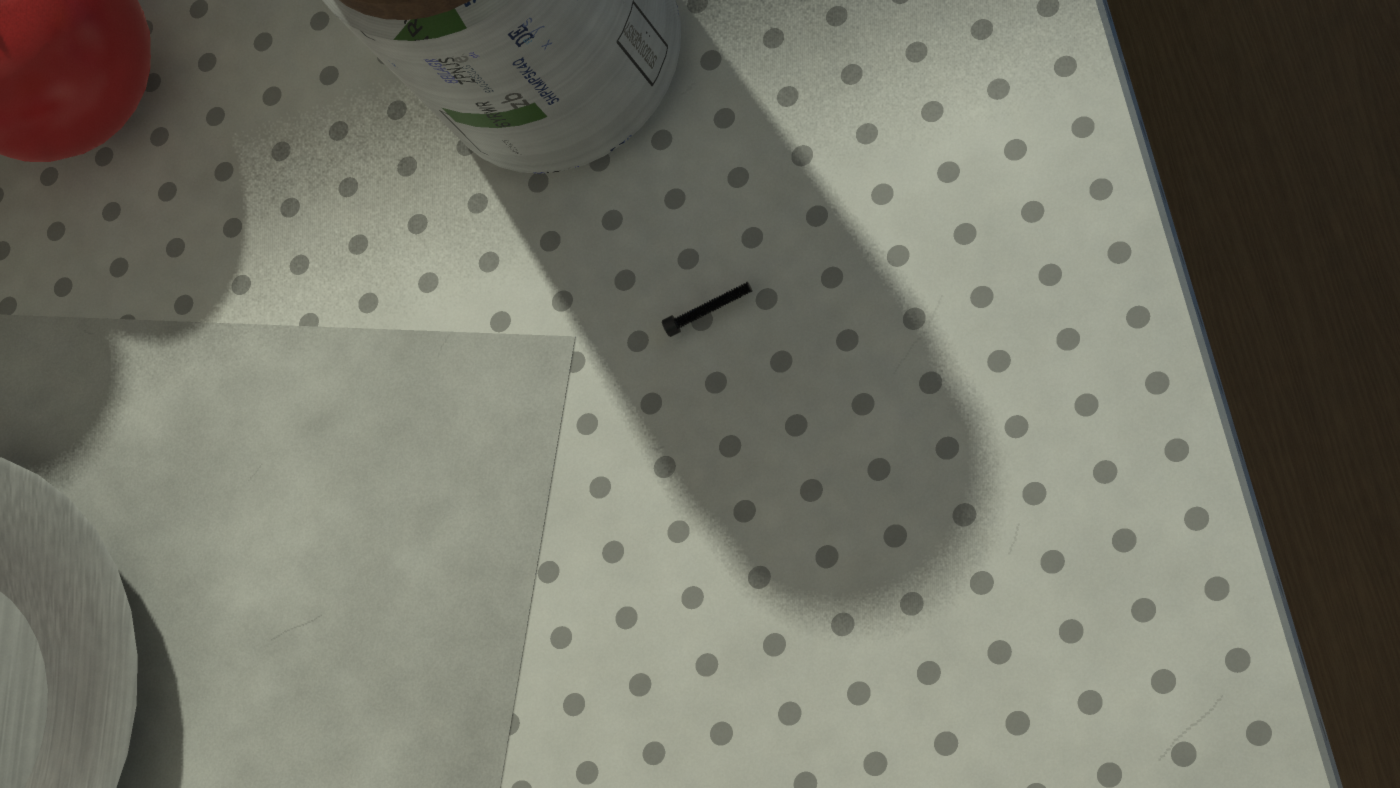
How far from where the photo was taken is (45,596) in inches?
36.60

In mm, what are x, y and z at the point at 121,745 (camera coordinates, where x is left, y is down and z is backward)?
(185, 113, -895)

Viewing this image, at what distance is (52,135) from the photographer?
94.9 cm

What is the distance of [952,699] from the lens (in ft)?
2.720

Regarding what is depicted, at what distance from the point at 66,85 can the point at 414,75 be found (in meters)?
0.147

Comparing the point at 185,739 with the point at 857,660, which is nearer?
the point at 857,660

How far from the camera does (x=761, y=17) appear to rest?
923 mm

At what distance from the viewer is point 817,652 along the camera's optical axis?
33.35 inches

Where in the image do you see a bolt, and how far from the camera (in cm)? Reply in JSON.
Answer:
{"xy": [704, 309], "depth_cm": 89.0}

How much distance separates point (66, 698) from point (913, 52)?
348 millimetres

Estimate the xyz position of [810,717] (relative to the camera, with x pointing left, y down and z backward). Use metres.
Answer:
(-0.033, 0.097, -0.841)

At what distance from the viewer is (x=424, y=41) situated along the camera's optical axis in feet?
2.727

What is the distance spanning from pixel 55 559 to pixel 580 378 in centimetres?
18.8

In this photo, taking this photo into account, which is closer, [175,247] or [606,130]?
[606,130]

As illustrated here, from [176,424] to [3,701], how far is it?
108mm

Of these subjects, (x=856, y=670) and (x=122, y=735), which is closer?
(x=856, y=670)

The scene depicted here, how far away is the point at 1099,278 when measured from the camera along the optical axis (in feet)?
2.809

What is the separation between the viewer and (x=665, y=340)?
89.7cm
